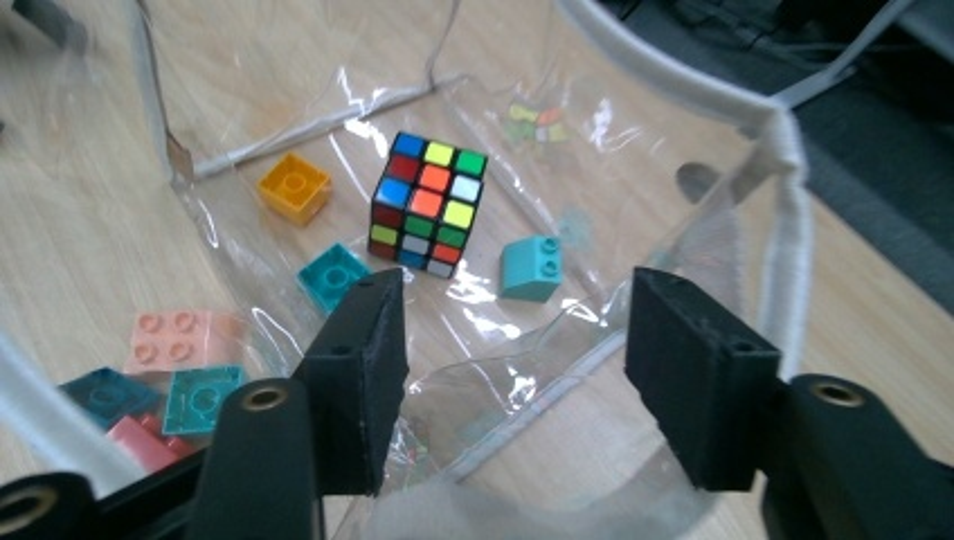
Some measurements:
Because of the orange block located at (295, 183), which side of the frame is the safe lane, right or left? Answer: right
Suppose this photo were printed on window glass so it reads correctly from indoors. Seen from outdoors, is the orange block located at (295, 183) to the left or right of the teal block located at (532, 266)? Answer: right
